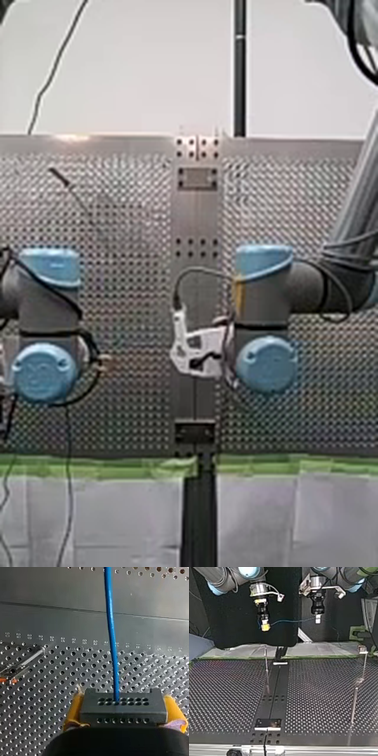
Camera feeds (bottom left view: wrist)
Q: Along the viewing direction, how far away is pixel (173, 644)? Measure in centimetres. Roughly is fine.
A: 43 cm, roughly.
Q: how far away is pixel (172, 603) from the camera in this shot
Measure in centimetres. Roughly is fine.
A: Roughly 41 cm from the viewpoint.
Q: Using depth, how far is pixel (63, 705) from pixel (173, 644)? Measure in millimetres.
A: 247 mm or so.
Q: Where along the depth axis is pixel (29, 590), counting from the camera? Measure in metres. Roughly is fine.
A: I'd estimate 0.43 m.
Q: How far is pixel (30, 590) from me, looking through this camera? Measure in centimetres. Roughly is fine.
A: It's about 43 cm away.
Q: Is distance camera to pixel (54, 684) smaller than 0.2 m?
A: No.
